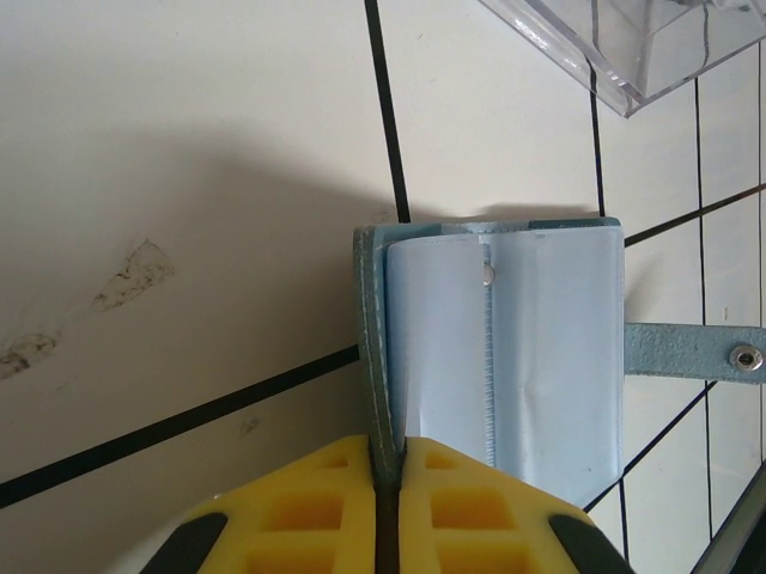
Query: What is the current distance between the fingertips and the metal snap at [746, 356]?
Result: ~130 mm.
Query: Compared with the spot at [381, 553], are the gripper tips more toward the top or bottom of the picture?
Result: Top.
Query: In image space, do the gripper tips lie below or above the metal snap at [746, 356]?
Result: Below.
